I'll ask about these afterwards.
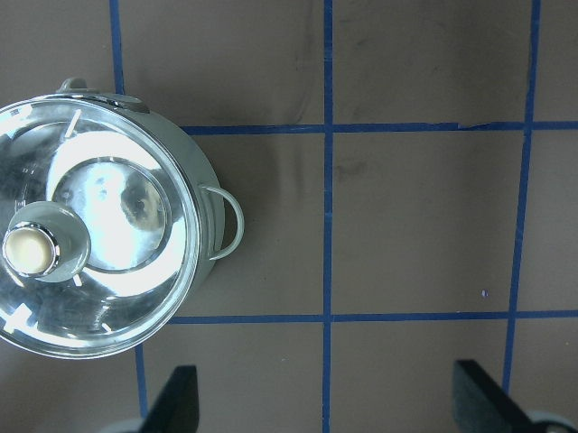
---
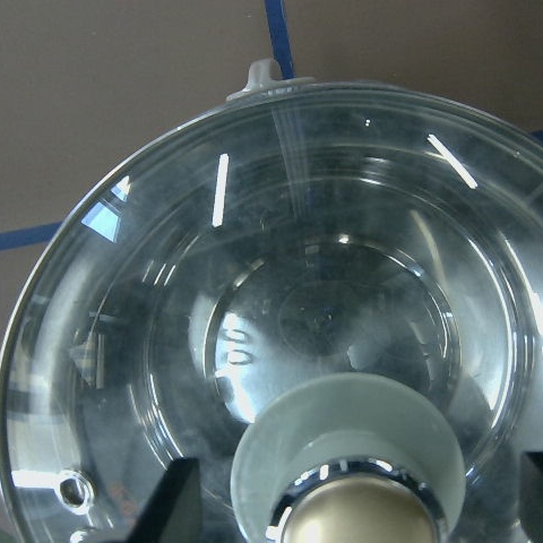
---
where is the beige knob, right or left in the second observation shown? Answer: right
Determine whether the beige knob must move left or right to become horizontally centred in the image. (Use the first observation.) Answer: right
